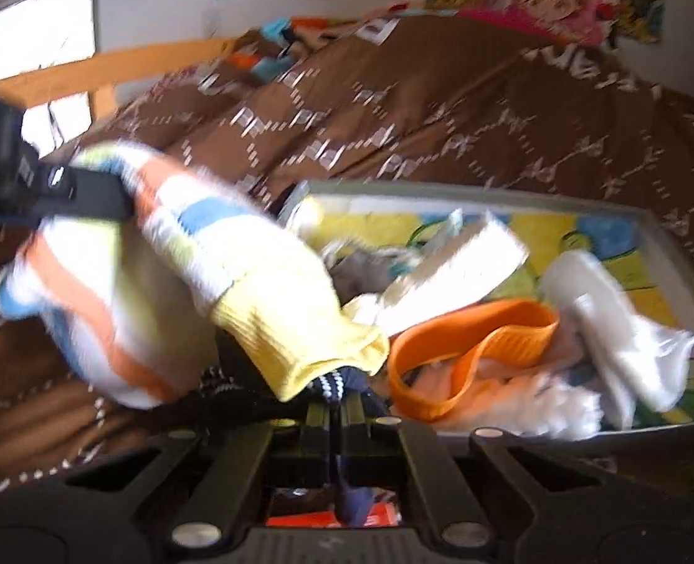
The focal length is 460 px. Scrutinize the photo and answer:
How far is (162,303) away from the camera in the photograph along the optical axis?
0.156 meters

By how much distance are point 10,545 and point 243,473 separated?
0.130 ft

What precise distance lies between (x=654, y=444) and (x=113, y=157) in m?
0.306

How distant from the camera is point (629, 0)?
0.708 metres

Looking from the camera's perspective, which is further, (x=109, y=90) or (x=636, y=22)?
(x=636, y=22)

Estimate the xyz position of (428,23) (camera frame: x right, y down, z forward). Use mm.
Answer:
(120, -372, 588)

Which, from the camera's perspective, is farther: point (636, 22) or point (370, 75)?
point (636, 22)

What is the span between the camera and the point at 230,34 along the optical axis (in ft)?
3.507

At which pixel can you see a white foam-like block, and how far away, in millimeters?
(458, 267), 235 millimeters

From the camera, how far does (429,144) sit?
0.477 m

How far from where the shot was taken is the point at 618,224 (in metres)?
0.408

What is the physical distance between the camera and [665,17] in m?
0.694

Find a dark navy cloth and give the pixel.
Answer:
(347, 501)

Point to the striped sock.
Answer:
(177, 281)

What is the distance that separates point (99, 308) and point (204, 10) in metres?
1.214

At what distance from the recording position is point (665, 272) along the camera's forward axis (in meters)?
0.354

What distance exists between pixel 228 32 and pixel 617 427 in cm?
121.8

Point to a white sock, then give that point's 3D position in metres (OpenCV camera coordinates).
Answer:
[612,330], at (0.144, 0.025, 0.221)

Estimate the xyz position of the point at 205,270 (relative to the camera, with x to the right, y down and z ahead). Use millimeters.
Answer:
(-40, -3, 126)

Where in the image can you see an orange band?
[470, 349]

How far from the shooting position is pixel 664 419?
9.18 inches
